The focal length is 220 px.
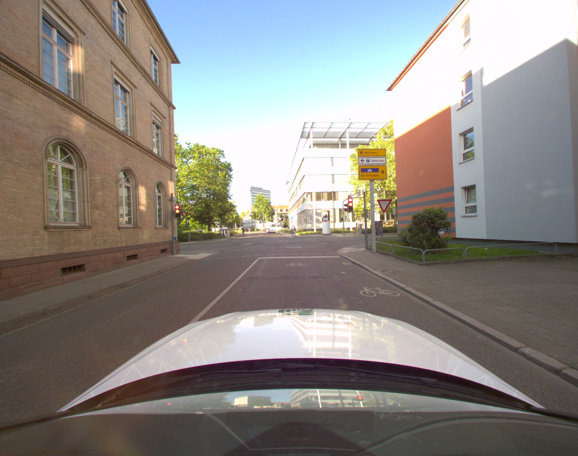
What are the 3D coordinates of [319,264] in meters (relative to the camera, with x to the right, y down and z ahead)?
(1.12, 1.57, 9.21)

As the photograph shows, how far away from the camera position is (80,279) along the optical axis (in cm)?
721

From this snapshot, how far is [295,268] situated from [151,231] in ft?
29.1

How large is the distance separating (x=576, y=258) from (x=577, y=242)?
0.72 meters

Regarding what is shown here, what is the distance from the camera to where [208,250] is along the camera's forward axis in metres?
17.5

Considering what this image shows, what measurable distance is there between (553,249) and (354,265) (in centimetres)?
690

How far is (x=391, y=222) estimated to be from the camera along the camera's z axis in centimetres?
4385

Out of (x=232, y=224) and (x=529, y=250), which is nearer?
(x=529, y=250)

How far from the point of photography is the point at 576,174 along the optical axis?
7.21 m

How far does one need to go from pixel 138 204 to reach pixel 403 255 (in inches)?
500

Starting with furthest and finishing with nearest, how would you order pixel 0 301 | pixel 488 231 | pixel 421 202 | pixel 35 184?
1. pixel 421 202
2. pixel 488 231
3. pixel 35 184
4. pixel 0 301

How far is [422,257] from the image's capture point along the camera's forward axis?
25.3ft

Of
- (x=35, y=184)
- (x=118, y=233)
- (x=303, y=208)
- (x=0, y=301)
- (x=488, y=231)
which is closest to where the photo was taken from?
(x=0, y=301)

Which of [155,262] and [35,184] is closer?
[35,184]

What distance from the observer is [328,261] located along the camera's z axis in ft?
32.2

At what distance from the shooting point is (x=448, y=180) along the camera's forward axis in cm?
1212

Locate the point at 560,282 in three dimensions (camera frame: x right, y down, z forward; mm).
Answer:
(5764, 1191, 4668)

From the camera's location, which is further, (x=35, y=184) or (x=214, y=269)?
(x=214, y=269)

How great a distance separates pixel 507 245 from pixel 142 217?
17.2 m

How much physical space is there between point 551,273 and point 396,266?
3.61 meters

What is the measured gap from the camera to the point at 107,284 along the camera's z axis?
6.59m

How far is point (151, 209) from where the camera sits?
1207 cm

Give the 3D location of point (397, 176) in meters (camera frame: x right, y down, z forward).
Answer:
(8.20, -3.90, 16.91)
